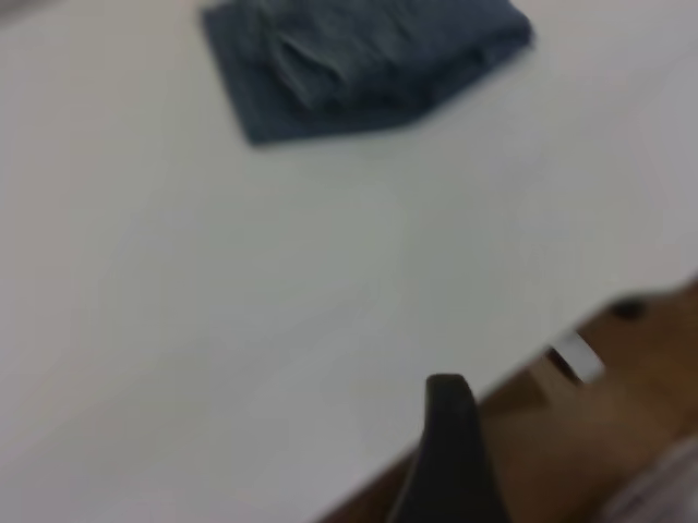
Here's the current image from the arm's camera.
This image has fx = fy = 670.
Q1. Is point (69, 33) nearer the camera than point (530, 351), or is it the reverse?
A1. point (530, 351)

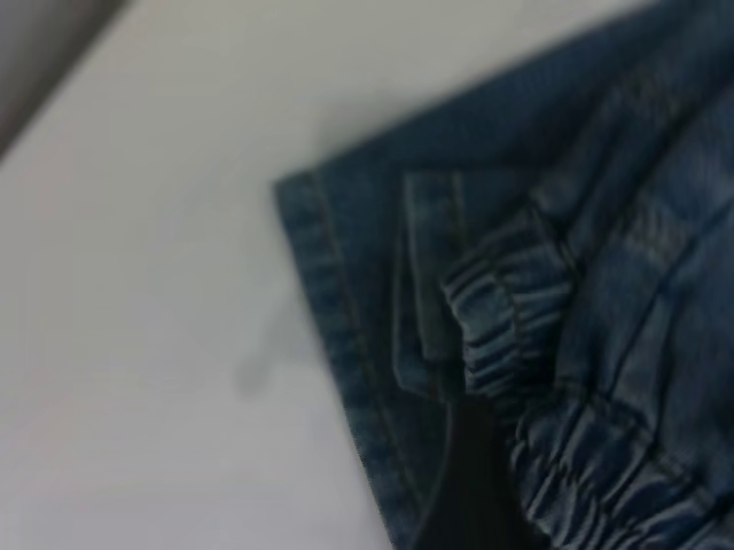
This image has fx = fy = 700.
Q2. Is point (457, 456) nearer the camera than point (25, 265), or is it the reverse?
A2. point (457, 456)

